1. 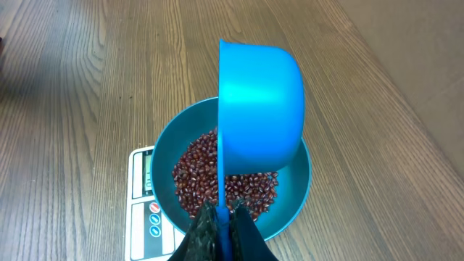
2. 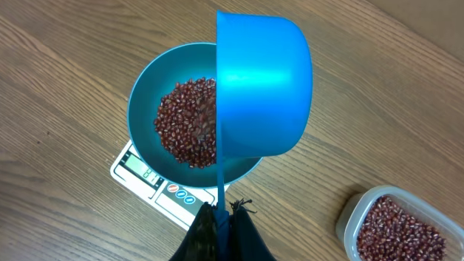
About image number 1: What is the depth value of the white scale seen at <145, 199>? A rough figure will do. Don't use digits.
Twelve inches
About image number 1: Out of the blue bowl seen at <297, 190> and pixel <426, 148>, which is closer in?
The blue bowl seen at <297, 190>
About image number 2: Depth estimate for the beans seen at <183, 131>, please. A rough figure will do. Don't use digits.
Twelve inches
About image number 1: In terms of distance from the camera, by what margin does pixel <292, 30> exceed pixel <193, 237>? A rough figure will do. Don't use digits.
Eighteen inches
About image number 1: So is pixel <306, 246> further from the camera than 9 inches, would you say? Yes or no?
Yes
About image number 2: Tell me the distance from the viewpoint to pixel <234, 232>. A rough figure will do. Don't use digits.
Three inches
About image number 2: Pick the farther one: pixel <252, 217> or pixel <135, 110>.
Pixel <252, 217>
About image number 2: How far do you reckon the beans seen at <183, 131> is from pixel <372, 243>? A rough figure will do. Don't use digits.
Twelve inches
